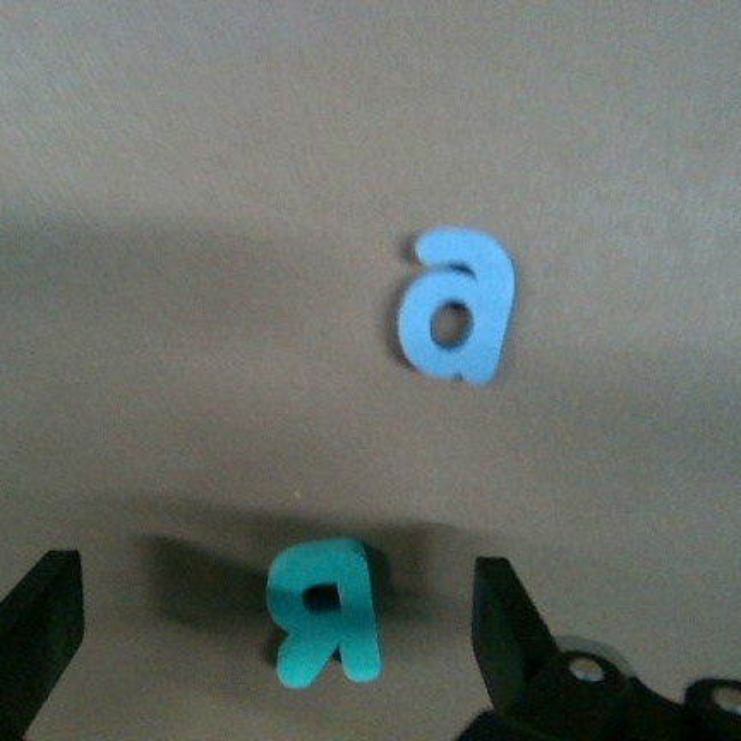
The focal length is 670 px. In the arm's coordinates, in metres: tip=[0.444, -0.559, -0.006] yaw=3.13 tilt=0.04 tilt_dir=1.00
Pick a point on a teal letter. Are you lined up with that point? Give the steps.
Teal letter: at (321, 628)
Going straight down, the gripper lands at: (279, 587)
Gap right in the picture ~ 0.010 m
Gap up in the picture ~ -0.008 m
Picture right, in the arm's axes = (cos(yaw), sin(yaw)) = (cos(3.13), sin(3.13)) = (-1.000, 0.012)
Picture up, in the arm's axes = (-sin(yaw), cos(yaw)) = (-0.012, -1.000)
Move = gap right * picture right + gap up * picture up = 0.010 * (-1.000, 0.012) + (-0.008) * (-0.012, -1.000) = (-0.010, 0.008) m
Goal = tip + move = (0.444, -0.559) + (-0.010, 0.008) = (0.434, -0.551) m
Length of the move = sqrt((-0.010)**2 + 0.008**2) = 0.013 m
Lined up (within 0.02 m)? 0.013 < 0.02, so yes
